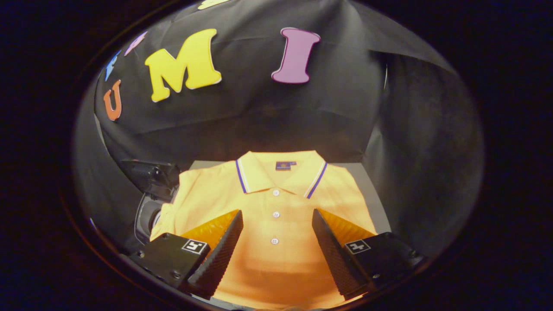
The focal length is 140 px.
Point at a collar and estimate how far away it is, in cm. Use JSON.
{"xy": [300, 184], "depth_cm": 18.9}
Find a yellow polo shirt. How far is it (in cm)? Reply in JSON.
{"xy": [214, 191], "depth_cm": 19.1}
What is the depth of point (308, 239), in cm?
12.6
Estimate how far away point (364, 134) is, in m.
0.482
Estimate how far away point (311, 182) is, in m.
0.191
